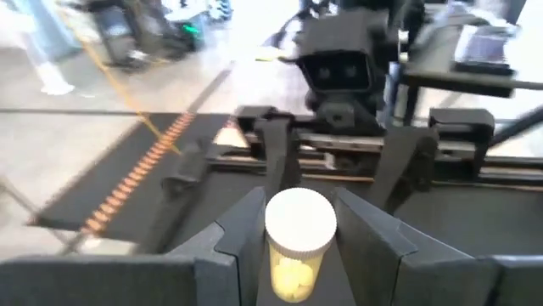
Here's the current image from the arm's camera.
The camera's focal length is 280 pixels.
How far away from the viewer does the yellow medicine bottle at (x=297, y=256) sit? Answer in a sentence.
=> From the viewpoint of this photo, the yellow medicine bottle at (x=297, y=256) is 0.09 metres away.
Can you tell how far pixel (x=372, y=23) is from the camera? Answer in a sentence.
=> The distance between the lens and pixel (x=372, y=23) is 0.17 metres.
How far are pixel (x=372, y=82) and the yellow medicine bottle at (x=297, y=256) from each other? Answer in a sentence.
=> Measured point to point, pixel (x=372, y=82) and the yellow medicine bottle at (x=297, y=256) are 0.15 metres apart.
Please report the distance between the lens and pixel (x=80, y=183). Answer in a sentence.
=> Relative to the camera, pixel (x=80, y=183) sits at a depth of 1.97 metres.
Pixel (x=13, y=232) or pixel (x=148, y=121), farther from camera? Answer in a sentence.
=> For pixel (x=13, y=232) versus pixel (x=148, y=121), the deeper object is pixel (x=148, y=121).
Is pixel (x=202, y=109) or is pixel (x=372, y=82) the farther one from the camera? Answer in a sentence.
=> In this photo, of pixel (x=202, y=109) and pixel (x=372, y=82), the more distant one is pixel (x=202, y=109).
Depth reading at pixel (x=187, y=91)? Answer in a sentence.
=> Relative to the camera, pixel (x=187, y=91) sits at a depth of 3.11 metres.
